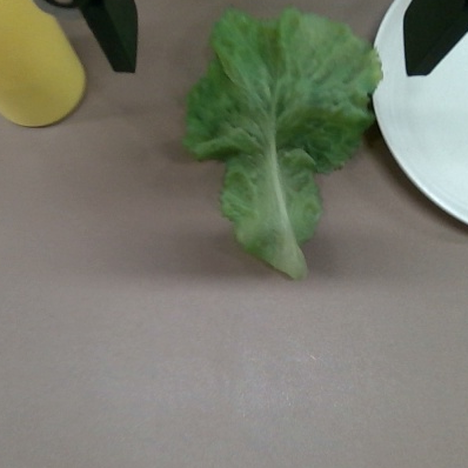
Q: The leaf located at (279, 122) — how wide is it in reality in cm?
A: 11.2
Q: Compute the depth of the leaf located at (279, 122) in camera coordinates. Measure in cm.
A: 28.2
